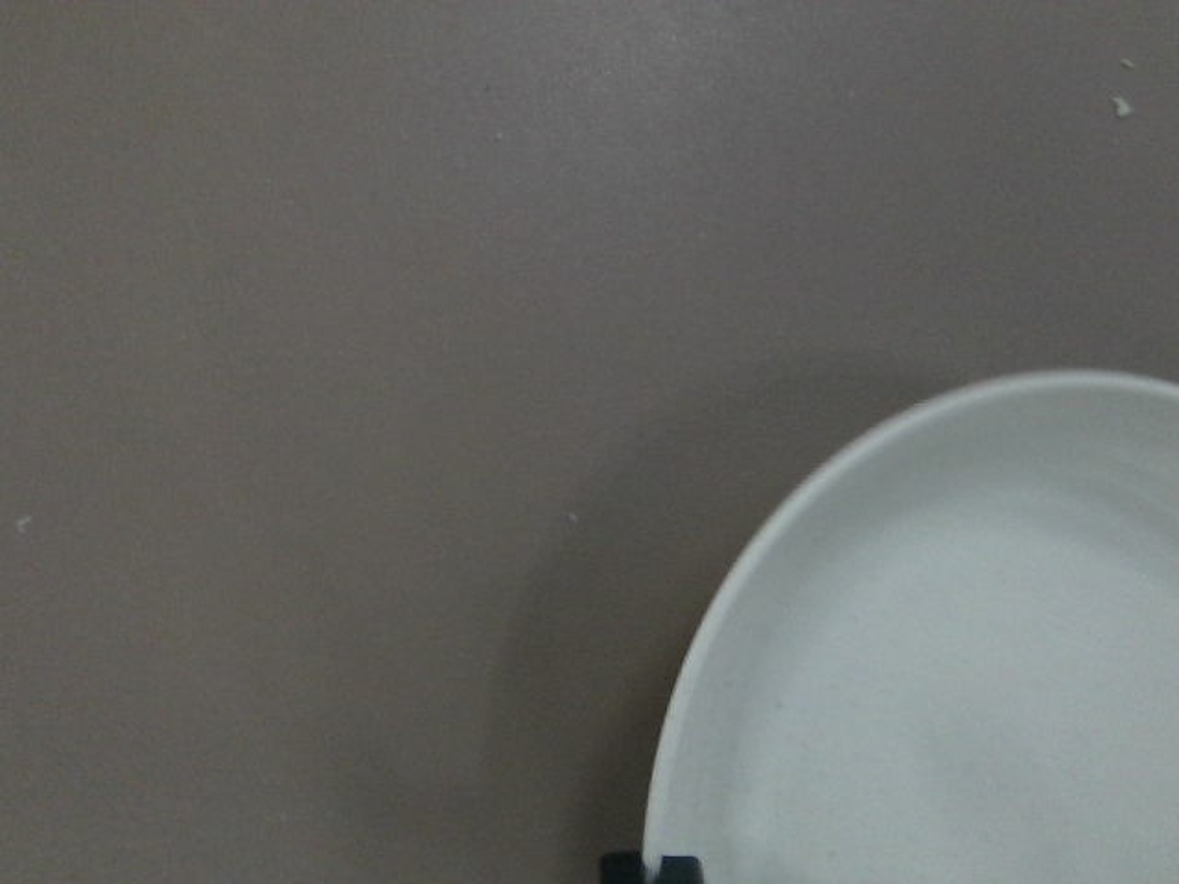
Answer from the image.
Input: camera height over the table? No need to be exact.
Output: The camera is 18cm above the table.
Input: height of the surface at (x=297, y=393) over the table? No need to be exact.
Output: The surface at (x=297, y=393) is 0cm above the table.
